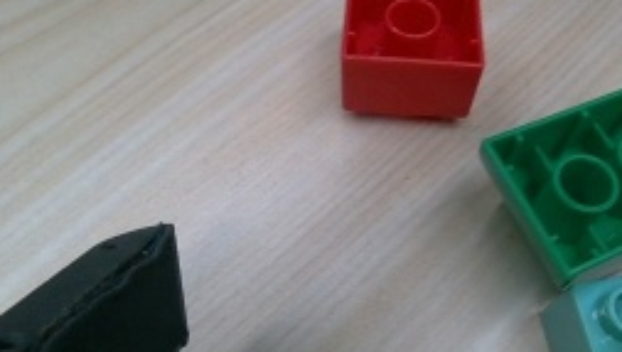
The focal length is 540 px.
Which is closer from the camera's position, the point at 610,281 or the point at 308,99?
the point at 610,281

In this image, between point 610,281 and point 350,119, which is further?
point 350,119

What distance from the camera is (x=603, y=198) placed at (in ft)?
0.328

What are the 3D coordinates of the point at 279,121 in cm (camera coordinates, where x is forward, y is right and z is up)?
(14.0, -0.7, 1.4)

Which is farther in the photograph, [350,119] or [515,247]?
[350,119]

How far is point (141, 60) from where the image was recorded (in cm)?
15.4

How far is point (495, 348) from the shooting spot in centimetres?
10.6

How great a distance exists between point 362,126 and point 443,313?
0.171 feet

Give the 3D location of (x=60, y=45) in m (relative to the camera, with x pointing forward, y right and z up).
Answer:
(0.158, -0.067, 0.035)

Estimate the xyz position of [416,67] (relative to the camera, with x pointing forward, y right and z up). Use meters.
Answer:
(0.118, 0.024, 0.024)

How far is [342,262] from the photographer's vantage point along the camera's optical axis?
11.9cm

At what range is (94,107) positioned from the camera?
147 mm

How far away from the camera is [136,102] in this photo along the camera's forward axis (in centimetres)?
14.6

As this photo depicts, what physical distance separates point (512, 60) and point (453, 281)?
6.9cm

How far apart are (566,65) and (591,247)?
0.068 meters

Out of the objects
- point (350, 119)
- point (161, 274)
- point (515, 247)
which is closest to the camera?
point (161, 274)

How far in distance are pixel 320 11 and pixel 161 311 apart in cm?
10.5

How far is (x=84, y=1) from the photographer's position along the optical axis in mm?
166

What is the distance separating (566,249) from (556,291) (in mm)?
16

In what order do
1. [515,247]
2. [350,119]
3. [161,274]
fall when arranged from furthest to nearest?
[350,119] → [515,247] → [161,274]

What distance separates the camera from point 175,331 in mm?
88

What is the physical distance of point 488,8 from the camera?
0.156 meters

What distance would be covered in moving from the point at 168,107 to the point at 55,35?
1.64 inches
